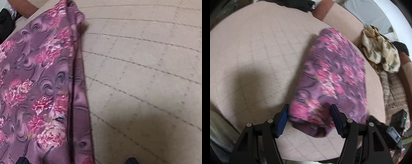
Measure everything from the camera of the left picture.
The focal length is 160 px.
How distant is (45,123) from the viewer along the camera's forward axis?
0.438ft

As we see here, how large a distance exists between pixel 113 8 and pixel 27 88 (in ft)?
0.590

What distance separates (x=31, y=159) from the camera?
121 millimetres

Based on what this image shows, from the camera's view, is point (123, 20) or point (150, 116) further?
point (123, 20)

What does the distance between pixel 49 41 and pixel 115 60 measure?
0.090 meters

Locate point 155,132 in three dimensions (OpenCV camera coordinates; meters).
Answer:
(0.045, 0.038, 0.114)

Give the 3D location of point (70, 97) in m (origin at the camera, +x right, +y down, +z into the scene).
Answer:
(-0.028, 0.015, 0.141)

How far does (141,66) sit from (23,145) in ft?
0.485

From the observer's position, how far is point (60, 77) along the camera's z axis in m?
0.155

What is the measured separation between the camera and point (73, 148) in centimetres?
12.1

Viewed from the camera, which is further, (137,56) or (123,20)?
(123,20)

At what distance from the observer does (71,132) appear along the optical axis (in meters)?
0.129

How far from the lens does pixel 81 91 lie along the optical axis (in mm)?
153

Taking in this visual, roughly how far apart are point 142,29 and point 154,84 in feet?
0.248

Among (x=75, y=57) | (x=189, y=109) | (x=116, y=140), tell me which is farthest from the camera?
(x=75, y=57)

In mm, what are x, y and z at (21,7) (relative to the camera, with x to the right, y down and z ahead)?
(-311, -334, 538)

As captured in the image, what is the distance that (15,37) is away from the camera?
0.767ft

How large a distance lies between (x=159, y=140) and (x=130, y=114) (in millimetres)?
36

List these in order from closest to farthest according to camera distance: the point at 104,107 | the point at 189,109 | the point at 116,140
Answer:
the point at 189,109
the point at 116,140
the point at 104,107

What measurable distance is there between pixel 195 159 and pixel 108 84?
11.1cm

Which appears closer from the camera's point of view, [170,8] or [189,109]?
[189,109]

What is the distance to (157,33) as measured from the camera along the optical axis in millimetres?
162

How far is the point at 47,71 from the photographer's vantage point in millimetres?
172
